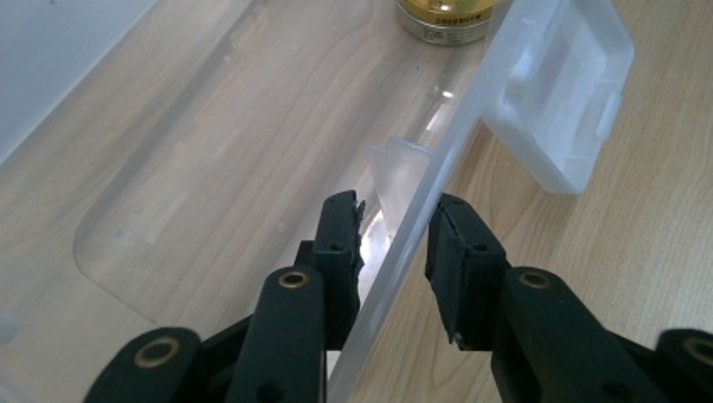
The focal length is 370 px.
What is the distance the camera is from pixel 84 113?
23.3 centimetres

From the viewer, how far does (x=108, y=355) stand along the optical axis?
0.580 ft

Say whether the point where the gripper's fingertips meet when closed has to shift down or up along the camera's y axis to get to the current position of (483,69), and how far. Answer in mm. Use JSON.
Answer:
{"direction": "up", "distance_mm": 42}

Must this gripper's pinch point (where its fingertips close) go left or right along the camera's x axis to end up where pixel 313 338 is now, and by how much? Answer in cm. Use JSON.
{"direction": "left", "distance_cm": 1.7}

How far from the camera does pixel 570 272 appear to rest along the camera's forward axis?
6.46 inches

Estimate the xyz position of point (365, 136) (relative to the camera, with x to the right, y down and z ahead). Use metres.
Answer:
(0.006, -0.035, 0.201)

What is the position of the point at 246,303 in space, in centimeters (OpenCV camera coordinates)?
(-5.3, 5.0, 17.7)

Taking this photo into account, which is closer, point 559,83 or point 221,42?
point 559,83

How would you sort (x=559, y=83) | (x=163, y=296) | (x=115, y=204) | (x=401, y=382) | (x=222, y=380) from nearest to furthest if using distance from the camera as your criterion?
(x=222, y=380), (x=559, y=83), (x=401, y=382), (x=163, y=296), (x=115, y=204)

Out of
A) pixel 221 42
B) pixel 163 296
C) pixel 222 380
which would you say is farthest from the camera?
pixel 221 42

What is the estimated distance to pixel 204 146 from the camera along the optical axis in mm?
213

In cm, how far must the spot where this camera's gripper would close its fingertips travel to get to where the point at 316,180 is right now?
9.1

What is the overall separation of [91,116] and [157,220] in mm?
95

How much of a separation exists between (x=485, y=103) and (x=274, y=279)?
0.230ft

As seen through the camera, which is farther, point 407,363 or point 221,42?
point 221,42

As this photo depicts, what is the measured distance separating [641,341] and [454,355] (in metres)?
0.077

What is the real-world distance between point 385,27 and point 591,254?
17.2cm

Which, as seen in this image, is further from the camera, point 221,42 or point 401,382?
point 221,42

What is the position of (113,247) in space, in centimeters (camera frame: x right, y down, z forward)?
(-13.2, 2.6, 19.7)

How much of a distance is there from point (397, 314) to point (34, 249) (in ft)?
0.670

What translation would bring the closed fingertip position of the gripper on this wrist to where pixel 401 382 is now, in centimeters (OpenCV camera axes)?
(0.9, 7.2, 4.4)

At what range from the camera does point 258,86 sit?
22.3 cm

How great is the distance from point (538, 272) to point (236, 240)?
0.153 m

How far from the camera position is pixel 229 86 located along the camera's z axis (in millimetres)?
226

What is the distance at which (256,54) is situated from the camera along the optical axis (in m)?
0.233

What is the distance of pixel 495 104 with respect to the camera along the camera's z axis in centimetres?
9.8

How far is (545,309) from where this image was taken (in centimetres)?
6.3
